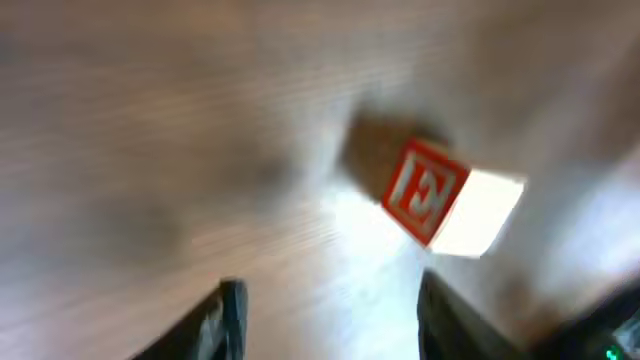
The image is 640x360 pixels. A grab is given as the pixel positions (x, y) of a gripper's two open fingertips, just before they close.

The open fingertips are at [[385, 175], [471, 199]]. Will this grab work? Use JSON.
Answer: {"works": true}

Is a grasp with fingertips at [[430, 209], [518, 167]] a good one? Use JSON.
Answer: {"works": false, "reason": "finger_hits_object"}

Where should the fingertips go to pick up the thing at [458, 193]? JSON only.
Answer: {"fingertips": [[377, 256], [475, 112]]}

